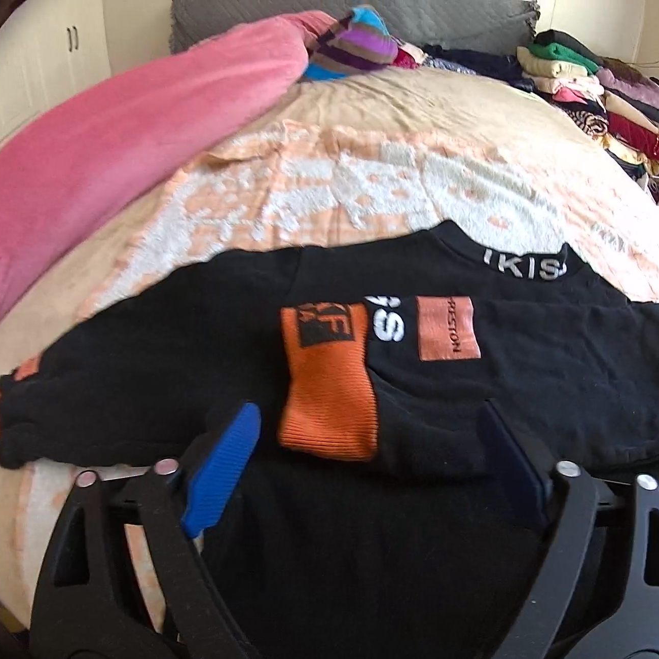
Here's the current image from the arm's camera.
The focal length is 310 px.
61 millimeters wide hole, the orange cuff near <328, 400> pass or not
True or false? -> true
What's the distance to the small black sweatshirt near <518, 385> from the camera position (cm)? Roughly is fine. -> 18 centimeters
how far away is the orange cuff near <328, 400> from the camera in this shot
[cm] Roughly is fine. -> 15 centimeters
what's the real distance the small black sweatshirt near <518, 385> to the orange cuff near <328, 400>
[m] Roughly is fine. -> 0.12 meters
